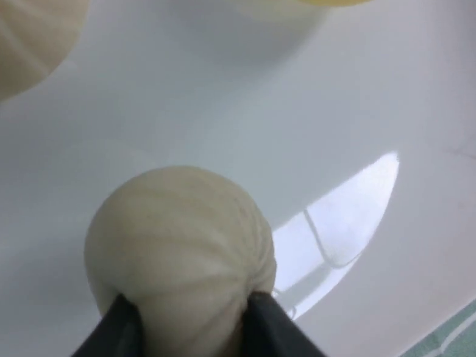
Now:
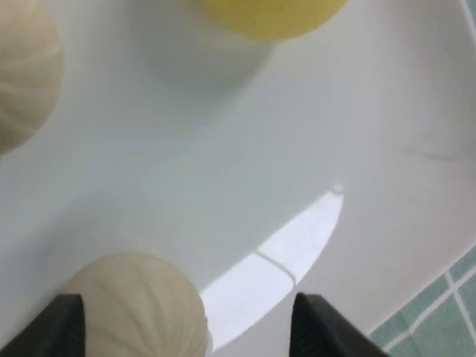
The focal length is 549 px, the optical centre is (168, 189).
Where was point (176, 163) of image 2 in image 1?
[203, 137]
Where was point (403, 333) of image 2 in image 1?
[433, 351]
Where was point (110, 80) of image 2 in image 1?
[136, 30]
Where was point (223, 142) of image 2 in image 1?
[259, 118]
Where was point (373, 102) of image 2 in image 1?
[424, 88]
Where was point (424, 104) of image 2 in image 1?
out of view
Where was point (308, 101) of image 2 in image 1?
[355, 80]
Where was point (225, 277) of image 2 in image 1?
hidden
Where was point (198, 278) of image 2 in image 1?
hidden
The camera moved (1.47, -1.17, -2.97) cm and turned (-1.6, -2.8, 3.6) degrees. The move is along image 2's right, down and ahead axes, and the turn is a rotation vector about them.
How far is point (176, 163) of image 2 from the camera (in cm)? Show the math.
Same point in image 1: (203, 137)
Lens distortion: small
Corrected for the turn = (203, 137) rotated by (1.6, 2.8, -3.6) degrees = (226, 118)
Disparity in x = 226 - 176 = 50 px
Pixels from centre = 226 - 168 = 58 px
Depth = (focal length · move right - pixels from centre · move ahead) / disparity = (549 · 1.47 - 58 · (-2.97)) / 50 = (807.03 - (-172.26)) / 50 = 979.29 / 50 = 19.6 cm
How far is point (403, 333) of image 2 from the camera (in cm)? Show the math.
Same point in image 1: (433, 351)
Lens distortion: small
Corrected for the turn = (433, 351) rotated by (1.6, 2.8, -3.6) degrees = (474, 320)
Disparity in x = 474 - 403 = 71 px
Pixels from centre = 474 - 168 = 306 px
Depth = (focal length · move right - pixels from centre · move ahead) / disparity = (549 · 1.47 - 306 · (-2.97)) / 71 = (807.03 - (-908.82)) / 71 = 1715.85 / 71 = 24.2 cm
